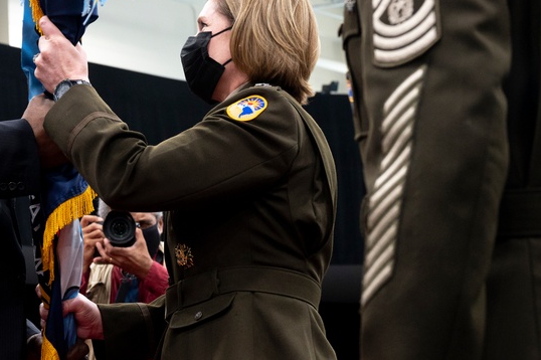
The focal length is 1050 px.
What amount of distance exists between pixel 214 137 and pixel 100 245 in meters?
1.42

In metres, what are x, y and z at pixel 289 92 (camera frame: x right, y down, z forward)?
(0.04, -0.17, 2.04)

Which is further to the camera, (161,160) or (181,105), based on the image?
(181,105)

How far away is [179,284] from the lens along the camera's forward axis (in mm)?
1908

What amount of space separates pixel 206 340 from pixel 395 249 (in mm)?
855

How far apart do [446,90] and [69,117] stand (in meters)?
0.86

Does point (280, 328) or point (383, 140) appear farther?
point (280, 328)

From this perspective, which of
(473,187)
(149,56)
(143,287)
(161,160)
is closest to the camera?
(473,187)

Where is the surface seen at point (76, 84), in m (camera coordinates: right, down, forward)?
(-0.33, -0.16, 1.79)

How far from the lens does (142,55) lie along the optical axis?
1120 cm

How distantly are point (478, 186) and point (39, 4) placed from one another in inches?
45.7

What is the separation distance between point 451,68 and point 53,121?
885 mm

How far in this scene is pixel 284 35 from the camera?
2037mm

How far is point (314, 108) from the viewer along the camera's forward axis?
913 centimetres

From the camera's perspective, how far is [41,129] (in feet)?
5.79

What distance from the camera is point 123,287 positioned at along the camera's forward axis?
4234mm

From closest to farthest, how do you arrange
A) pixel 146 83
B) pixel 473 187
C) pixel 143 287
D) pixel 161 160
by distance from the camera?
pixel 473 187 < pixel 161 160 < pixel 143 287 < pixel 146 83

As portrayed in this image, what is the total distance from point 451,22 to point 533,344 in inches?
12.6

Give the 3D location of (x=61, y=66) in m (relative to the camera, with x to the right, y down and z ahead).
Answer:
(-0.37, -0.20, 1.82)

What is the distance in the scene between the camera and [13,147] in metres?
1.71

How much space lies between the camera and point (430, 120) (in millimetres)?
1015

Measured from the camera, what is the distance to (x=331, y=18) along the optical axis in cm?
1348
